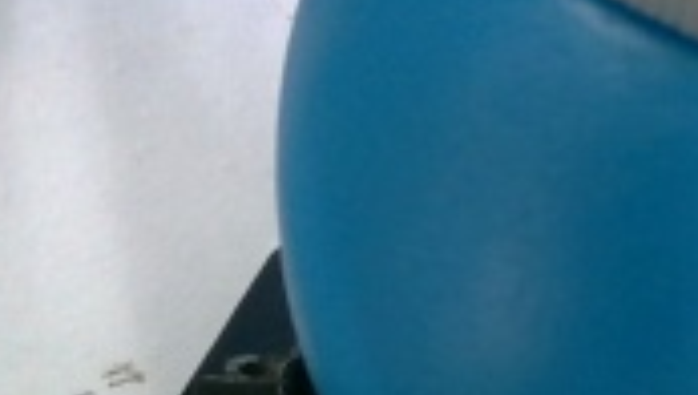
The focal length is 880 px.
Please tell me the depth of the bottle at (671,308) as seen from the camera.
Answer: ~1.8in.
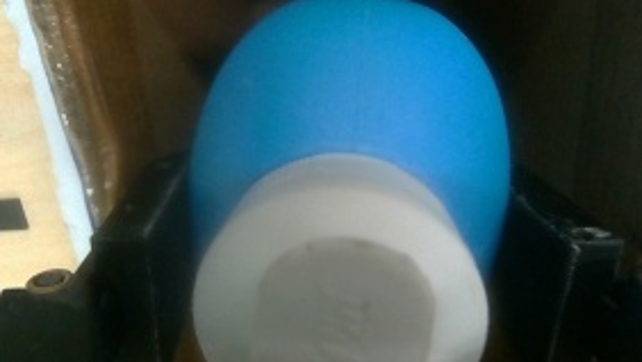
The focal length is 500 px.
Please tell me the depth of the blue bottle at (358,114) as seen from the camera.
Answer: ~2.9in.
